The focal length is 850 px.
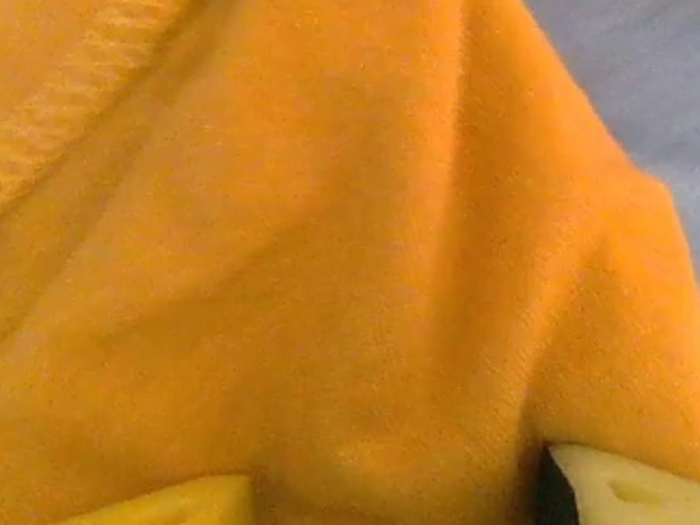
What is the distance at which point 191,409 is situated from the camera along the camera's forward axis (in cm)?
9.4

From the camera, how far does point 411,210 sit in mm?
90

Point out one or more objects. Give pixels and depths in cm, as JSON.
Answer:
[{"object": "orange cloth", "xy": [329, 197], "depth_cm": 9.1}]

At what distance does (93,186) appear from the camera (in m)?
0.10

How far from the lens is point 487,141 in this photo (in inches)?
3.70

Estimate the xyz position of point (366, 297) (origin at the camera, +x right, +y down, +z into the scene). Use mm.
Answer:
(2, 3, 91)

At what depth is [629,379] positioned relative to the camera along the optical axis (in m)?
0.09

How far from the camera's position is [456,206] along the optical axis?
9.4 centimetres

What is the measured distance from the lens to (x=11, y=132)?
95 millimetres

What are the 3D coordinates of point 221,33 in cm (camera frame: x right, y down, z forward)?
(-1.5, -2.6, 9.6)

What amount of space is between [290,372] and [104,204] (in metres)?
0.03

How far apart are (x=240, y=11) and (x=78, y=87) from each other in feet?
0.07

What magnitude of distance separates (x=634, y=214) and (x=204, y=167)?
0.05 m

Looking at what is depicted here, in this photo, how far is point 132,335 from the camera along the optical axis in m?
0.09
